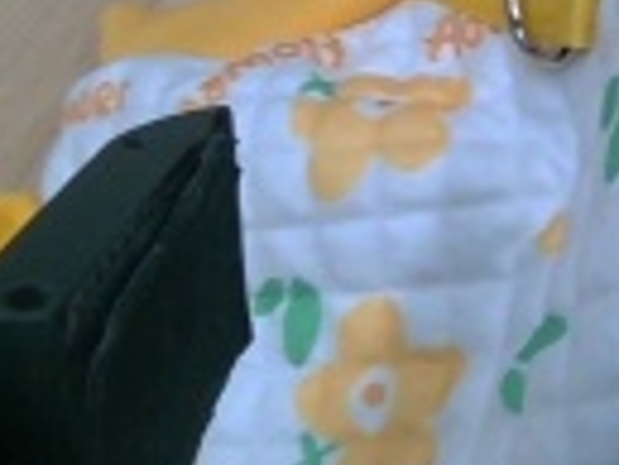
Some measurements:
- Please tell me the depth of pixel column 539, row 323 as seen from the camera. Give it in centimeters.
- About 13.4 cm.
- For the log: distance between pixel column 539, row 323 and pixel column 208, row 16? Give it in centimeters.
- Roughly 10.7 cm in a straight line.
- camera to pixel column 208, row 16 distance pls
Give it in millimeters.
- 210 mm, roughly.
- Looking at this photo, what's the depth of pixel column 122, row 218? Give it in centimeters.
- Pixel column 122, row 218 sits about 8.1 cm away.
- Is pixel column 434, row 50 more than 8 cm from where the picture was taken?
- yes
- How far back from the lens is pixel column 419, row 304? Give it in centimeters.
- Close to 15.3 cm.
